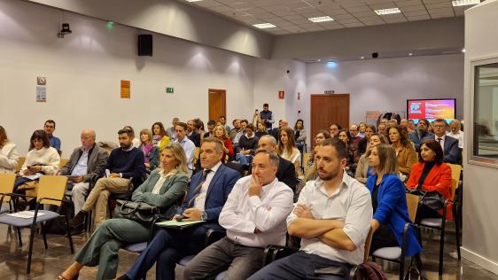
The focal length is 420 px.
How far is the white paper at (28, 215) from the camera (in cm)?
428.9
